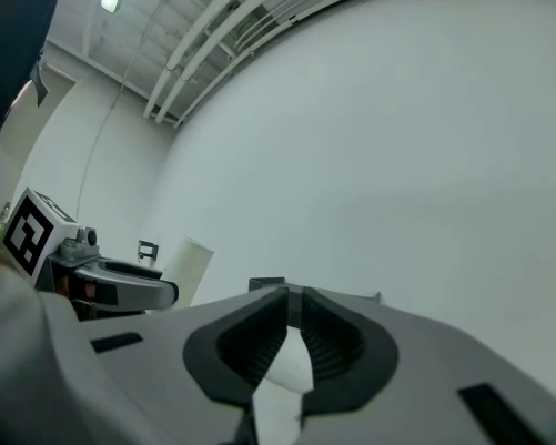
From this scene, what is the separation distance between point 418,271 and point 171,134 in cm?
274.1

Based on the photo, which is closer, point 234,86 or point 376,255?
point 376,255

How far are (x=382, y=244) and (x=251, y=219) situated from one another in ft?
0.98

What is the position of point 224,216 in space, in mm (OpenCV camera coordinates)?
(-163, -15, 503)

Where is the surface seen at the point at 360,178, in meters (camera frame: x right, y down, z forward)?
(0.143, -0.076, 0.264)

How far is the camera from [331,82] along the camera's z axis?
36.7 cm

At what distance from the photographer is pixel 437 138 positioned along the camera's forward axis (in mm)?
183

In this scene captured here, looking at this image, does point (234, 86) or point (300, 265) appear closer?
point (300, 265)

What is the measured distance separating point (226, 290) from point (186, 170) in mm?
836

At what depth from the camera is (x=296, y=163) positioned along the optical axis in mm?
369

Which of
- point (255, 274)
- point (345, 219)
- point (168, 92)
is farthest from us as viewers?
point (168, 92)

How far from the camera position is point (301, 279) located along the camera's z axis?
0.29 m

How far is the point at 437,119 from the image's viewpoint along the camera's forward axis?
183mm

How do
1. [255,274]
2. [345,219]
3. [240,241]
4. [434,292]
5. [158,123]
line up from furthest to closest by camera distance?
1. [158,123]
2. [240,241]
3. [255,274]
4. [345,219]
5. [434,292]

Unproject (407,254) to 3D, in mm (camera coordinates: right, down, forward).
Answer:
(179, 49, 194)

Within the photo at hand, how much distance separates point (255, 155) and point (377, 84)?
0.39m

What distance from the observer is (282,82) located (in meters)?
0.54

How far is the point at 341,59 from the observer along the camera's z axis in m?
0.37

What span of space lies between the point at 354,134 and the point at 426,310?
0.33 meters

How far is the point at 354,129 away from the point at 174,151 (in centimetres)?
178.8

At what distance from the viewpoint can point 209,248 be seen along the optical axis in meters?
0.52

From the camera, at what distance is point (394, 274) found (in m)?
0.20

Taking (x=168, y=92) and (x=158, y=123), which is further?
(x=158, y=123)
